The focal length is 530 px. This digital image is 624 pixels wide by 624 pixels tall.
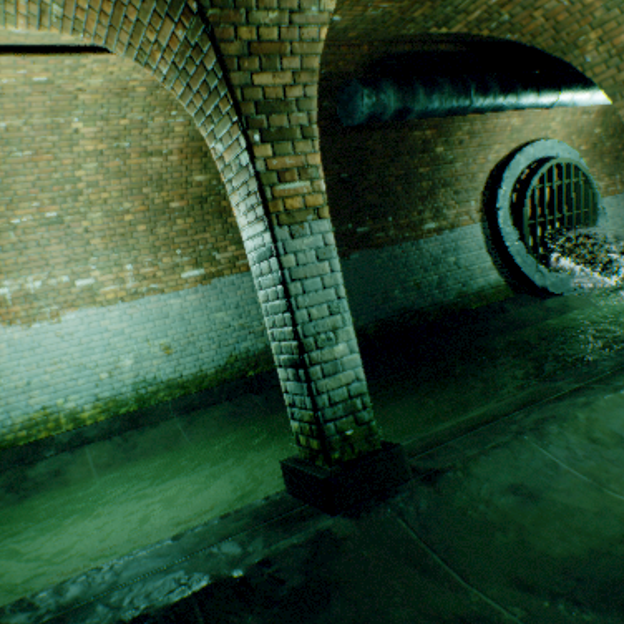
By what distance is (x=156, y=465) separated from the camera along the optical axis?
6688 millimetres

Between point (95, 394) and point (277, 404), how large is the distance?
2.67m

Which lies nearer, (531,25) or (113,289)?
(531,25)

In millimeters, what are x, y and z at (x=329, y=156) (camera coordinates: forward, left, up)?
(9104, -276, 2731)

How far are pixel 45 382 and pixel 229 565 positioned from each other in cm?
522

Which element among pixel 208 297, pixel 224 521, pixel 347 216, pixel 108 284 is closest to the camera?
pixel 224 521

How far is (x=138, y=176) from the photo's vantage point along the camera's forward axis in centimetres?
741

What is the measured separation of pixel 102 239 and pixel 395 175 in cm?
558

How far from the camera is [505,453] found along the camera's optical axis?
3880 mm

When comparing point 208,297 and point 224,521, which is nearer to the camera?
point 224,521

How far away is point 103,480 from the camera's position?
6.47 meters

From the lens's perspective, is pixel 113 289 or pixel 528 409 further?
pixel 113 289

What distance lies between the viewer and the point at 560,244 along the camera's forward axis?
40.5 ft

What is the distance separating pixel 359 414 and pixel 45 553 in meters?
3.52

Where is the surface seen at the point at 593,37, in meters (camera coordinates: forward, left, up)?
(5.94, -3.07, 3.05)

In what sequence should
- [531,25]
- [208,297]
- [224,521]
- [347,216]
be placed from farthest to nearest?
[347,216], [208,297], [531,25], [224,521]

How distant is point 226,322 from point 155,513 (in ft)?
11.7

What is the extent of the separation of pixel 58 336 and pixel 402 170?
6771mm

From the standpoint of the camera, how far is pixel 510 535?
3.26m

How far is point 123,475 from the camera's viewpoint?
6543 mm

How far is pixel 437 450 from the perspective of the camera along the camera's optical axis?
413 cm

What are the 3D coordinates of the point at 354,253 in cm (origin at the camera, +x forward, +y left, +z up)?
(977, -73, 112)

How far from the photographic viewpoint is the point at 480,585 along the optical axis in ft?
9.64
